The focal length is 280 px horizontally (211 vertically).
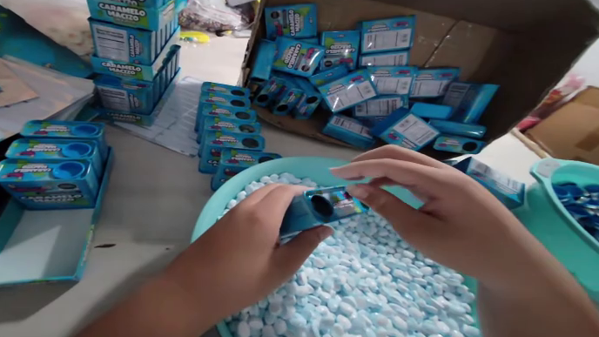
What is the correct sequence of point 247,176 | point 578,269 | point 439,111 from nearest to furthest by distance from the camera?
point 247,176
point 578,269
point 439,111

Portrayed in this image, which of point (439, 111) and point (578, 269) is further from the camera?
point (439, 111)

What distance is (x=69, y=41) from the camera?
0.357 metres

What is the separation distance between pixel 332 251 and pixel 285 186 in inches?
5.70

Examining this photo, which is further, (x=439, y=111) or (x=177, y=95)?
(x=439, y=111)

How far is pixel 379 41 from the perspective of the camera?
21.37 inches

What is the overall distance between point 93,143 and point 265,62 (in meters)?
0.317

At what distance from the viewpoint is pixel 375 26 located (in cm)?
52.6

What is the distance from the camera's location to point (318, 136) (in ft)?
1.786

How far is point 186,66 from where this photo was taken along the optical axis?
653mm

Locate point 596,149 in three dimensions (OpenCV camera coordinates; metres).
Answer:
(1.097, -0.110, 1.278)

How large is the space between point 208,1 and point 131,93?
50.3cm

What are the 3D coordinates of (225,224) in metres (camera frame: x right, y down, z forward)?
(-0.056, 0.055, 0.208)

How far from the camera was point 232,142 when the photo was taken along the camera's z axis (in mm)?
357

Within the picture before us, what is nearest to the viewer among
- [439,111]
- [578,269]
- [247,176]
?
[247,176]

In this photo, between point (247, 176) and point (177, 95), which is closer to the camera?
point (247, 176)

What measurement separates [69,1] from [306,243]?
62.1 cm

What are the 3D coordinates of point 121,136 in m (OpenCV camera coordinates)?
(-0.294, -0.068, 0.408)

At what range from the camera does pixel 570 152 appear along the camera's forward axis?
135.4 cm

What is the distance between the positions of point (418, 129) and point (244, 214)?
0.442m

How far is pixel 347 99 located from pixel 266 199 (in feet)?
1.331

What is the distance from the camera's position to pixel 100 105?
1.256 ft

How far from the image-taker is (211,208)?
0.270 m
